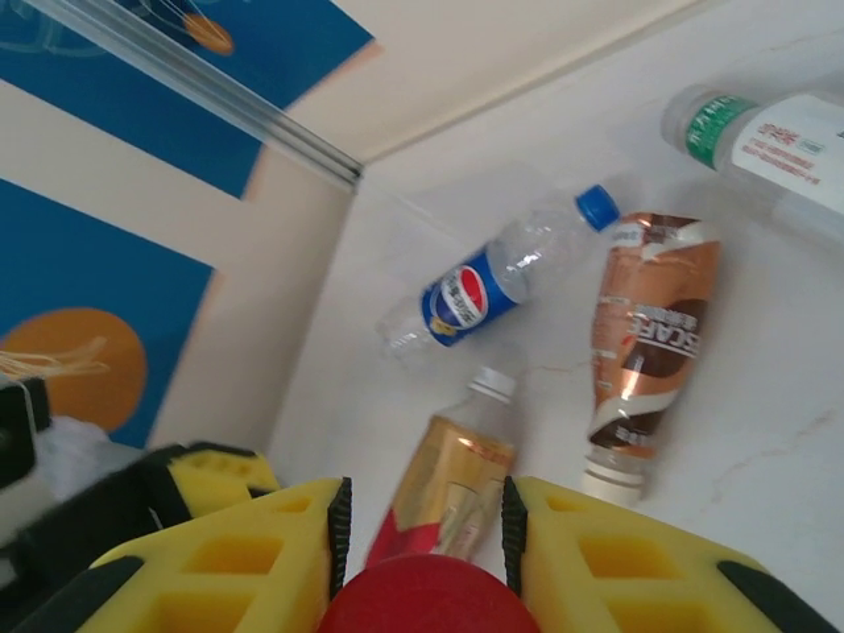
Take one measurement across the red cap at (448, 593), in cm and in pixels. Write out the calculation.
Real size ≈ 2.3 cm
Endpoints: (338, 593), (514, 593)
Size in pixels = 514 − 338 = 176 px
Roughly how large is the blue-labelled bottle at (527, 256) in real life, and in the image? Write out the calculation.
Real size ≈ 22.4 cm
Endpoints: (393, 355), (610, 196)
Size in pixels = √((610 − 393)² + (355 − 196)²) = 269 px
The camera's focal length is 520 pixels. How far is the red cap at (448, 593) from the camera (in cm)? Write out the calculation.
Distance = focal length × real size ÷ size in pixels = 520 × 2.3 ÷ 176 = 6.8 cm
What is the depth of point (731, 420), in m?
0.277
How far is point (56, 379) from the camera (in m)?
0.614
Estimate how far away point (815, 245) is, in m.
0.276
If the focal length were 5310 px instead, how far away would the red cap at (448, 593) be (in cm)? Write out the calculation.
Distance = focal length × real size ÷ size in pixels = 5310 × 2.3 ÷ 176 = 69.4 cm
